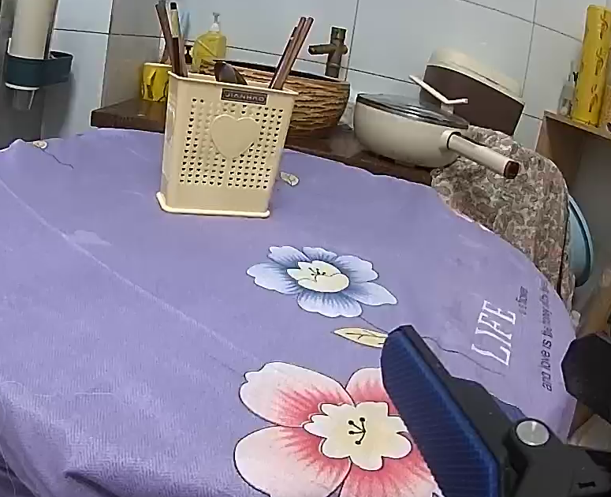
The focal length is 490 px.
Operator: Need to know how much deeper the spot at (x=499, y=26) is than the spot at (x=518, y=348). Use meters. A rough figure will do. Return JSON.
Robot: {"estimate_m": 0.95}
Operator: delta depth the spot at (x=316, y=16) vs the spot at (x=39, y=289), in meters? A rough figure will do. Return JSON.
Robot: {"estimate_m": 1.03}
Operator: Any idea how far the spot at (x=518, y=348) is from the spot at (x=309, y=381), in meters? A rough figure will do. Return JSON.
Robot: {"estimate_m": 0.21}
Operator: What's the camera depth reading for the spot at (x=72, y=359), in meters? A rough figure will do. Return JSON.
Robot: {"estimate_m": 0.28}
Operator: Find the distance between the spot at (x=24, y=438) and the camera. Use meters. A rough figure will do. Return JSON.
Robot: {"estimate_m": 0.22}
